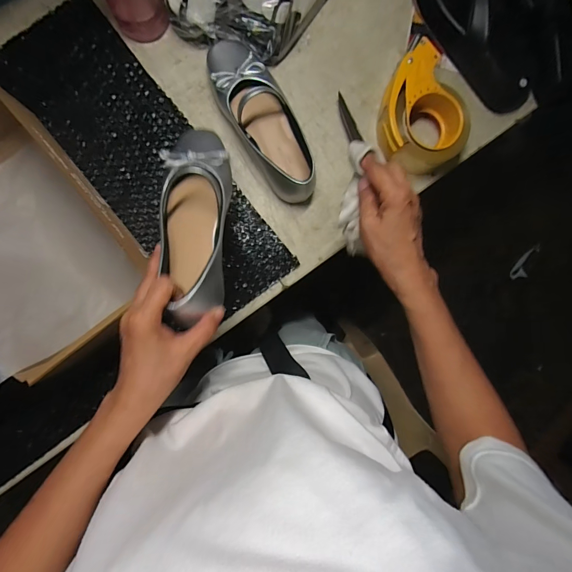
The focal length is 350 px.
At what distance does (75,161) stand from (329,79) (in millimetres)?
387

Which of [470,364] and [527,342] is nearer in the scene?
[470,364]

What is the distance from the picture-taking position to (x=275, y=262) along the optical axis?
0.509 metres

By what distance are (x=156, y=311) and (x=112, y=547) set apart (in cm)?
16.4

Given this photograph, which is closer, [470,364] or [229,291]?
[470,364]

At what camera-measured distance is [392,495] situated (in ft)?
0.601

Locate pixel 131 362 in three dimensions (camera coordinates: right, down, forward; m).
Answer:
(-0.134, 0.067, 0.301)

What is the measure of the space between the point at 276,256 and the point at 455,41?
1.381 feet

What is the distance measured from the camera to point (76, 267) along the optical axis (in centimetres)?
48.1

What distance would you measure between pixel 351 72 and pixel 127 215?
15.54 inches

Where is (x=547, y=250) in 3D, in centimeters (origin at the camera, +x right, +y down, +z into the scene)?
(95.2, -13.0, 126.1)

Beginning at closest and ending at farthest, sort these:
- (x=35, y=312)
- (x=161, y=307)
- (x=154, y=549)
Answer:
(x=154, y=549) < (x=161, y=307) < (x=35, y=312)

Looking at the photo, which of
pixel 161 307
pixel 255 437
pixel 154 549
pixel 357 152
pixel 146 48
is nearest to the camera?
pixel 154 549

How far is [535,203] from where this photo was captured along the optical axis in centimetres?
128.2

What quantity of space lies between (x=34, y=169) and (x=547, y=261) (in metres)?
1.523

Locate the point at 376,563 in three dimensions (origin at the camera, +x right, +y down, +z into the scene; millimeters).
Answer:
(40, 123, 153)

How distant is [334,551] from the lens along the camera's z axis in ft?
0.525

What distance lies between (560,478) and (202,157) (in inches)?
66.60

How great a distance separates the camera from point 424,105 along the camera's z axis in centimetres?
51.2

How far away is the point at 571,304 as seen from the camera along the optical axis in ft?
4.009

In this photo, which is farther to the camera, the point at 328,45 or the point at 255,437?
the point at 328,45

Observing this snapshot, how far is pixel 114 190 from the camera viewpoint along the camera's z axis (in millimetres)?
493

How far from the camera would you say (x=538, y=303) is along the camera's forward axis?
1306 mm
